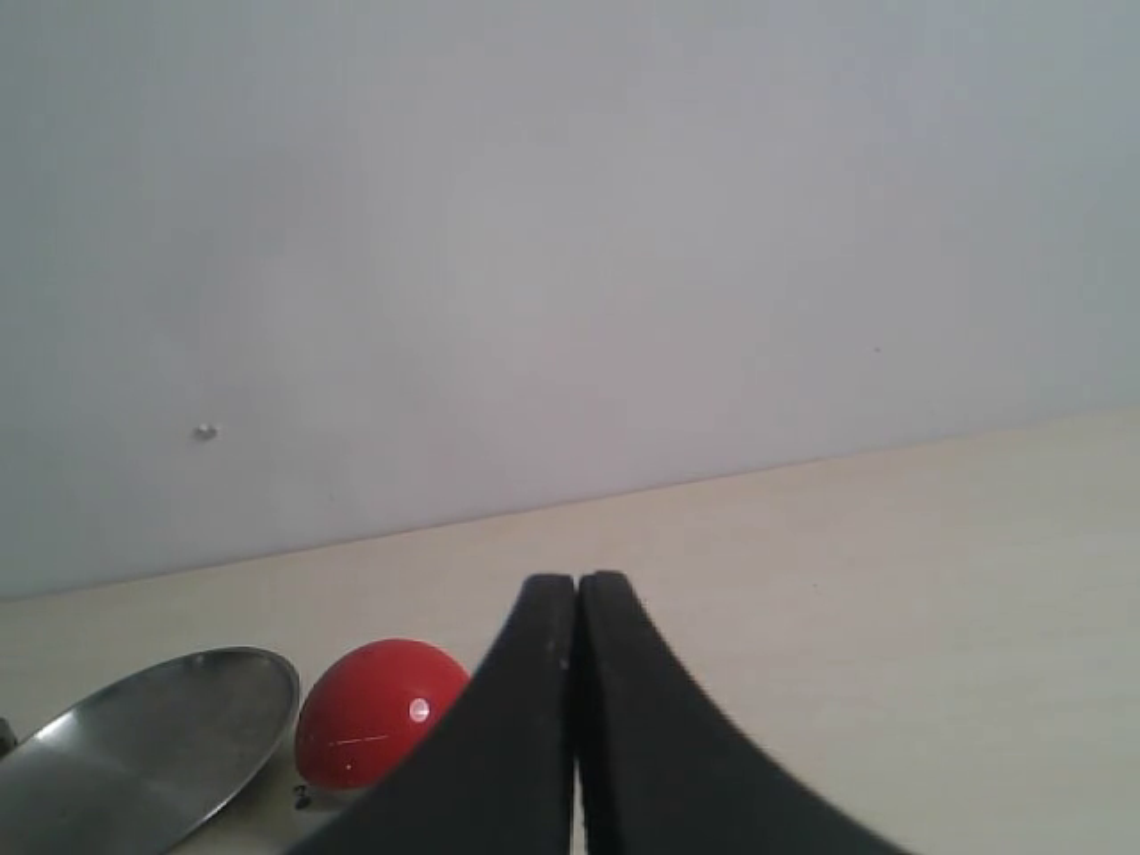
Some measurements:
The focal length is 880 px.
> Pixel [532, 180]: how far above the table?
253 millimetres
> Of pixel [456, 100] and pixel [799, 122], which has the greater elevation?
Pixel [456, 100]
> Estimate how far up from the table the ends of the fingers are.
232 millimetres
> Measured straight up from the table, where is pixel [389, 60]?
351 millimetres
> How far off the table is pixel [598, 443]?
42 millimetres
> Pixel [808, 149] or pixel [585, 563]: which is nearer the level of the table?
Pixel [585, 563]
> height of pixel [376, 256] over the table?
227 millimetres
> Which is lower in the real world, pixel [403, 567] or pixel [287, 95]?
Pixel [403, 567]
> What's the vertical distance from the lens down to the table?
301 millimetres
